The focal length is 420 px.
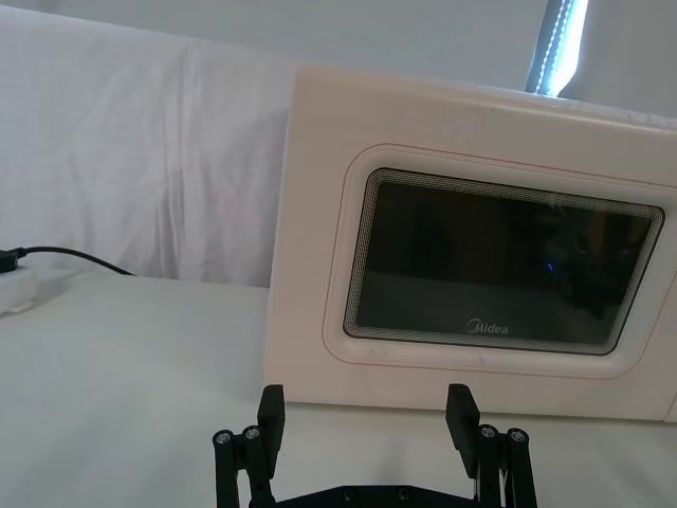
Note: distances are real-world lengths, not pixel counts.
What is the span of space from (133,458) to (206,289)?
284 millimetres

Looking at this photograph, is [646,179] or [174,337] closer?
[646,179]

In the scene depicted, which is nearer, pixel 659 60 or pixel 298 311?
pixel 298 311

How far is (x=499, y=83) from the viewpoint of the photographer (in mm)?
822

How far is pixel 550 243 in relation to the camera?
1.005 feet

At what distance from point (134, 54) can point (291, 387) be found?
0.464 meters

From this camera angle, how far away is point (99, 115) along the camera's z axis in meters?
0.536

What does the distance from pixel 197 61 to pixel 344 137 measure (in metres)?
0.376

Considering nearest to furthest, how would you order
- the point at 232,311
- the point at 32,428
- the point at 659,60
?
the point at 32,428
the point at 232,311
the point at 659,60

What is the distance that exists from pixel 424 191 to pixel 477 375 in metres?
0.155

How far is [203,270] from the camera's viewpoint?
61.0 cm

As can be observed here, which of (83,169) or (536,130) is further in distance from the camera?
(83,169)

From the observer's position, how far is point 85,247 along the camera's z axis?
57.8 cm

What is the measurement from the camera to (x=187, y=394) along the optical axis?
329 millimetres

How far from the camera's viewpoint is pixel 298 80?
244 millimetres

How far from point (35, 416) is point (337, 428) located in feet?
0.691

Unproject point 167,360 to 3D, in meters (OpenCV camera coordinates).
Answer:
(-0.154, 0.095, 0.370)

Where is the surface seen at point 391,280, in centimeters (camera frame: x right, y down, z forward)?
(3.6, 2.0, 30.1)

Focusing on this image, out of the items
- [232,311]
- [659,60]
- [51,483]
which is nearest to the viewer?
[51,483]

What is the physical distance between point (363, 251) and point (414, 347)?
8.8cm

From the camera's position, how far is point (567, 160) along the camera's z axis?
27.9cm

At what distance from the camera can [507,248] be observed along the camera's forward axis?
30.3 centimetres

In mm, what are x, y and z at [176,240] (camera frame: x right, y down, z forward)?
(-235, -18, 593)
